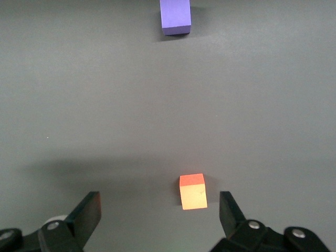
depth of the orange block located at <192, 191>: 48.5 centimeters
the purple block located at <174, 15> z-depth: 41.9 centimeters
the spot at <254, 19> camera distance: 46.1 centimeters
